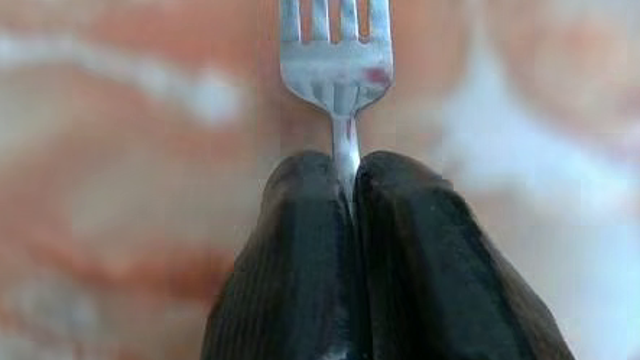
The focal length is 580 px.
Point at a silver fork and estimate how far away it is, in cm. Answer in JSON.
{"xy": [346, 75], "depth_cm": 13.0}
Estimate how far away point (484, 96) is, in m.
0.130
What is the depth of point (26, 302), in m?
0.110
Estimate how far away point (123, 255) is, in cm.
11.5
